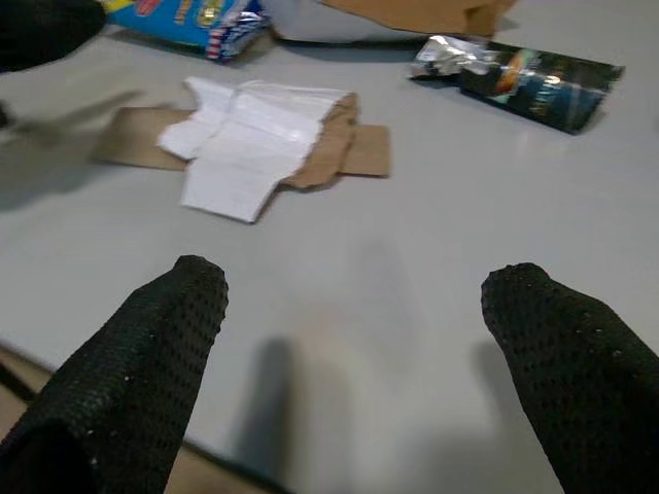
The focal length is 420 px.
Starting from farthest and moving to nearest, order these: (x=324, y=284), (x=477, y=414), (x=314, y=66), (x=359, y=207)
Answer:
(x=314, y=66) > (x=359, y=207) > (x=324, y=284) > (x=477, y=414)

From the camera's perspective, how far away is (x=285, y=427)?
0.125 metres

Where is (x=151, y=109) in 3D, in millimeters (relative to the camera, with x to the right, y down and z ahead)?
(-102, -80, 245)

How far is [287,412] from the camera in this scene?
0.422 feet

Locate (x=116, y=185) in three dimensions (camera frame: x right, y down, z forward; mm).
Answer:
(-105, -30, 209)

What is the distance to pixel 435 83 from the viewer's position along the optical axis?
0.964 ft

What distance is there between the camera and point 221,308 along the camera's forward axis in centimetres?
9.8

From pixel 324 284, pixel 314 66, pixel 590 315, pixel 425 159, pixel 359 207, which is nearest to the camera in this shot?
pixel 590 315

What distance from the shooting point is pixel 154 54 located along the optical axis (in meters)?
0.330

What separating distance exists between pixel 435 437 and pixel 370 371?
0.028m

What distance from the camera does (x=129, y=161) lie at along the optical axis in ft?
0.723

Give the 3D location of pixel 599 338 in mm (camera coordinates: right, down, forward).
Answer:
(44, 15, 66)

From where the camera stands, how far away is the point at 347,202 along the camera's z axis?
201mm

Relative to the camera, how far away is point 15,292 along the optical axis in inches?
6.38

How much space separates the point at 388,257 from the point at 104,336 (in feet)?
0.410

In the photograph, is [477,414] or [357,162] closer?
[477,414]

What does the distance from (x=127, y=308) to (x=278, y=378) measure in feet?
0.248

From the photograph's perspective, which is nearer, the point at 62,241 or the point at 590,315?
the point at 590,315

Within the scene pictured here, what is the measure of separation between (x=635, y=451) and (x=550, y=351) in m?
0.021

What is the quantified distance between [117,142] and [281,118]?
0.296 feet

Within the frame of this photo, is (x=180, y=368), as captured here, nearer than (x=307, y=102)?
Yes

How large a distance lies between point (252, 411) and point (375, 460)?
0.039 meters

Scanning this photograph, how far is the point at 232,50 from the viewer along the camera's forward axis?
0.306 m
